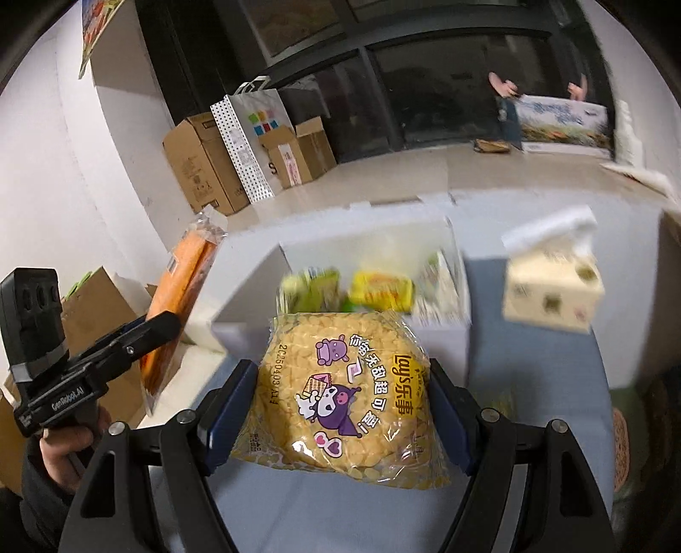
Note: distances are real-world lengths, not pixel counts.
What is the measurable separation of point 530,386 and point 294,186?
2.752 ft

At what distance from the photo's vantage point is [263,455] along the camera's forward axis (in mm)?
92

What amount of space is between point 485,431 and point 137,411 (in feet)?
3.386

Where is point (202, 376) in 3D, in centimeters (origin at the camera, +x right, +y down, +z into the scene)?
(-46.8, 28.9, 80.9)

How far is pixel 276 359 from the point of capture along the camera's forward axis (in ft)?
0.374

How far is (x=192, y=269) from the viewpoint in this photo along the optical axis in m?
0.150

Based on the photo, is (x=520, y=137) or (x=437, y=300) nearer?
(x=437, y=300)

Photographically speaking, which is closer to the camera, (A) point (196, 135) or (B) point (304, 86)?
(A) point (196, 135)

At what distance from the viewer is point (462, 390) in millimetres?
83

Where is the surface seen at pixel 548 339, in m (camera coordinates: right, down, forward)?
(0.263, 0.056, 0.241)

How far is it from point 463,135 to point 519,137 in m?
0.282

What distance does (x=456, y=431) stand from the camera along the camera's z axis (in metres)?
0.067

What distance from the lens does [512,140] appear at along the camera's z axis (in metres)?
0.515

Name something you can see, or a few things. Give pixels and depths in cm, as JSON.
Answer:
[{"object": "blue tabletop", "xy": [532, 404], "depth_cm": 19.5}, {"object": "tissue box", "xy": [553, 294], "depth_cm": 22.2}]

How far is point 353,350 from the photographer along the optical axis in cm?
11.0

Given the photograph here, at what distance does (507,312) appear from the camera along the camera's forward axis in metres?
0.282

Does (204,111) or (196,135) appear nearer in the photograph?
(196,135)

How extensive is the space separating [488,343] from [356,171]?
1.999 feet
